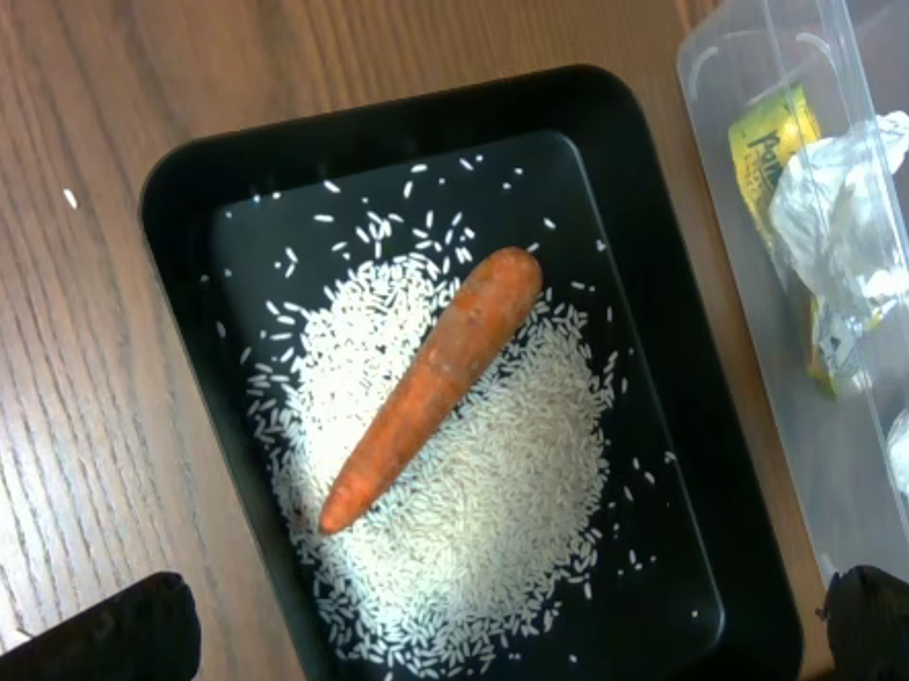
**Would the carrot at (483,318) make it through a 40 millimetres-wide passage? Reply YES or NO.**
YES

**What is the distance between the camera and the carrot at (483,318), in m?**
around 0.250 metres

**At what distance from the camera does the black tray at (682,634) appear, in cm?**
around 30.4 centimetres

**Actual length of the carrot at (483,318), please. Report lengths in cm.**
around 12.9 centimetres

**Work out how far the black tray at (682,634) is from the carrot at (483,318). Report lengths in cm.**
around 17.4 centimetres

